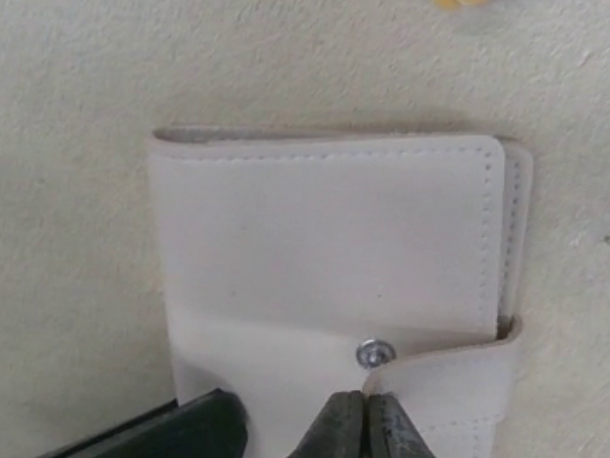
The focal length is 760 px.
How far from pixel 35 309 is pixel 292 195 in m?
0.073

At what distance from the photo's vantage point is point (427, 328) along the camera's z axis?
17.1 centimetres

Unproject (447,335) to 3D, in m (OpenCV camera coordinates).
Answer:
(0.033, 0.025, 0.171)

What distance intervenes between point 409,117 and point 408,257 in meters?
0.030

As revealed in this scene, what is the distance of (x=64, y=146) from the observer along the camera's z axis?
0.170 metres

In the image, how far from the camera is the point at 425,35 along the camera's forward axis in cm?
15.4

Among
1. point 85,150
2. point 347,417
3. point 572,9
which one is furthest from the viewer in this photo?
point 85,150

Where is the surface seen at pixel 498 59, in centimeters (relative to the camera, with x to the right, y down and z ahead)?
(4.0, -3.5, 15.5)

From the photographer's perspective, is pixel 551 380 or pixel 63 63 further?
pixel 551 380

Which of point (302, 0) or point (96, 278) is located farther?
point (96, 278)

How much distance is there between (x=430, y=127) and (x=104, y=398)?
109 mm

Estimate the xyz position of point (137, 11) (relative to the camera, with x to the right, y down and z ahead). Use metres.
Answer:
(-0.033, -0.043, 0.157)

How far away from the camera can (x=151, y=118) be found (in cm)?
16.6

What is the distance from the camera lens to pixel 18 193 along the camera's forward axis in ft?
0.577

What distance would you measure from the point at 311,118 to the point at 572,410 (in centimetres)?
10.2

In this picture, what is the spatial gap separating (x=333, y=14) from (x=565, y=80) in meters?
0.050

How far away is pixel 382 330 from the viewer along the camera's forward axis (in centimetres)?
17.2

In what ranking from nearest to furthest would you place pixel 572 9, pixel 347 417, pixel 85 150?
pixel 347 417, pixel 572 9, pixel 85 150

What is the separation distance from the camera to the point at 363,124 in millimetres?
163

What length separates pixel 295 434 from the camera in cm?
18.5

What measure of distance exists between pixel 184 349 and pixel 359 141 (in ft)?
0.213

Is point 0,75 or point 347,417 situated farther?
point 0,75

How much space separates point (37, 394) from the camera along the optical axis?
19.9 centimetres
